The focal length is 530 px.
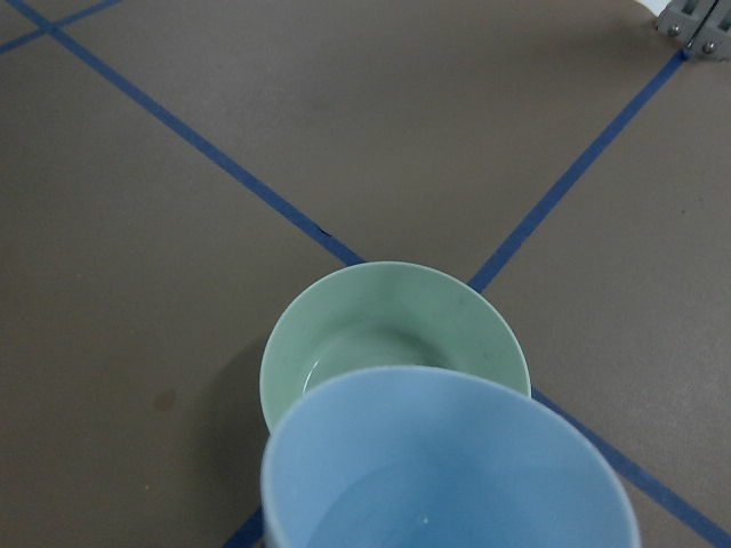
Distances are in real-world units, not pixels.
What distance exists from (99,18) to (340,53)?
205 millimetres

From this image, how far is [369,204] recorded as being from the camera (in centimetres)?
34.5

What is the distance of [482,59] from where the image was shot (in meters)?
0.44

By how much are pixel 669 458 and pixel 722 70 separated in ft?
1.17

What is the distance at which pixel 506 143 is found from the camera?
15.11 inches

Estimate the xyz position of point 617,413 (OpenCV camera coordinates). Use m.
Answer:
(0.132, 0.075, 0.276)

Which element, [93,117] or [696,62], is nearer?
[93,117]

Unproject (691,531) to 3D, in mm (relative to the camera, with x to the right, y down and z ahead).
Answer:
(154, 122, 247)

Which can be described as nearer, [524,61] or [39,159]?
[39,159]

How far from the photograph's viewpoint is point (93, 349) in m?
0.28

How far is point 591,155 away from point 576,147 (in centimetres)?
1.2

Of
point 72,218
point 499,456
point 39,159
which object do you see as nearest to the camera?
point 499,456

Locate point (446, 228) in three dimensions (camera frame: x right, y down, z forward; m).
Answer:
(0.051, -0.028, 0.338)

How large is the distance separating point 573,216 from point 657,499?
0.17 meters

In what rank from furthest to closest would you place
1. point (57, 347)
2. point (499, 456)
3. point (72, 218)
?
point (72, 218) → point (57, 347) → point (499, 456)

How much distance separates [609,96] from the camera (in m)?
0.42

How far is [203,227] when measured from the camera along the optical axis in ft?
1.07

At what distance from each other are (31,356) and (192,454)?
10.4 centimetres

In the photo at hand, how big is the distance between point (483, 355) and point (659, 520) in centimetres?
11.2

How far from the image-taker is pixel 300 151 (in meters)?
0.37

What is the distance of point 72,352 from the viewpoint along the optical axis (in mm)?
278

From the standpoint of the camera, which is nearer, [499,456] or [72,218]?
[499,456]

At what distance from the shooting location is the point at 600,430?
10.67 inches
